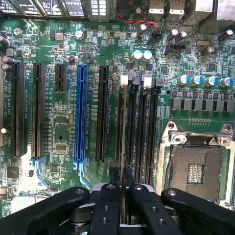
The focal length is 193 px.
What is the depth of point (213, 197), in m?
0.19
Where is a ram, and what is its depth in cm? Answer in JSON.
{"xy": [120, 127], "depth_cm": 18.6}
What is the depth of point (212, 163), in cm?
19.0
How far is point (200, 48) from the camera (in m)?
0.18
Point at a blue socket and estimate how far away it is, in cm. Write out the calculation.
Position in the image: (79, 112)
Edges: (79, 162), (83, 64)
Apparent size = sqrt((83 - 79)^2 + (162 - 64)^2) = 98 px
Real size: about 9.0 cm
Depth = focal length * real size / apparent size = 193 * 9.0 / 98 = 17.7 cm
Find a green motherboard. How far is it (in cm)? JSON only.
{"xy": [65, 122], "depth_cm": 18.7}
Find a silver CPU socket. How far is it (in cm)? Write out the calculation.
Position in the image: (194, 166)
Edges: (157, 159), (233, 166)
Apparent size = sqrt((233 - 157)^2 + (166 - 159)^2) = 76 px
Real size: about 7.8 cm
Depth = focal length * real size / apparent size = 193 * 7.8 / 76 = 19.8 cm
